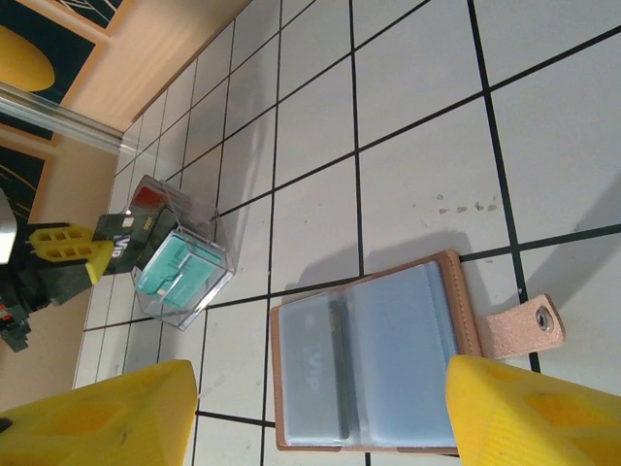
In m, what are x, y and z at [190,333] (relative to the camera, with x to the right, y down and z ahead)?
(-0.128, 0.103, 0.409)

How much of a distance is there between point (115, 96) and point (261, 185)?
1.757ft

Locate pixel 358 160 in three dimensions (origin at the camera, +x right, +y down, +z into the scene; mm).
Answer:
(37, -58, 294)

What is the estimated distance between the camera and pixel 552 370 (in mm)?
174

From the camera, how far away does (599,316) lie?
0.167 meters

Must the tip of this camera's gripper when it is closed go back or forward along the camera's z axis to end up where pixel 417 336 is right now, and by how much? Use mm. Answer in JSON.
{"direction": "forward", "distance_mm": 124}

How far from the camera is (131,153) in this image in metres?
0.718

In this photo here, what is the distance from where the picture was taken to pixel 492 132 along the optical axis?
22.2 centimetres

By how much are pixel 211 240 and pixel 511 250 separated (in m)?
0.291

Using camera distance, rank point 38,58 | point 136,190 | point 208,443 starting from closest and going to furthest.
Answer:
point 208,443 < point 136,190 < point 38,58

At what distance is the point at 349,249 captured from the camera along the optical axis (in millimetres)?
278

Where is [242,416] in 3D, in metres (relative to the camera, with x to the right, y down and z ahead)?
(-0.057, 0.150, 0.318)

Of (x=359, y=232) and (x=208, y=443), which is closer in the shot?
(x=359, y=232)

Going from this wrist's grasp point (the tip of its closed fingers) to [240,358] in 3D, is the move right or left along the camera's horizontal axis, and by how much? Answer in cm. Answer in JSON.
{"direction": "left", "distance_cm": 6.4}

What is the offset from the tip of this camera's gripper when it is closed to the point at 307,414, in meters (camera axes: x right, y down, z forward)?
(-0.004, 0.084, 0.163)

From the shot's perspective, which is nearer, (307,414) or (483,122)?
(483,122)

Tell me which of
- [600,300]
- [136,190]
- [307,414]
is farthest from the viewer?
[136,190]

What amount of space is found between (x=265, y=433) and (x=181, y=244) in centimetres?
18.7

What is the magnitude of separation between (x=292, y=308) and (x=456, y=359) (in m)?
0.209

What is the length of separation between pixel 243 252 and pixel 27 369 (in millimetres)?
552

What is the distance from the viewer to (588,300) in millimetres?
171

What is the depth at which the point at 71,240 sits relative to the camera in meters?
0.333

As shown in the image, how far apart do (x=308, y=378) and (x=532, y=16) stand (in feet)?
0.867

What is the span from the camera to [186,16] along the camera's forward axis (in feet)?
1.869

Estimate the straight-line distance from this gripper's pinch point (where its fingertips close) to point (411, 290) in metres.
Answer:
0.146

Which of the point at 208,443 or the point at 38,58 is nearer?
the point at 208,443

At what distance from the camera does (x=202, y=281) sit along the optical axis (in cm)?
37.5
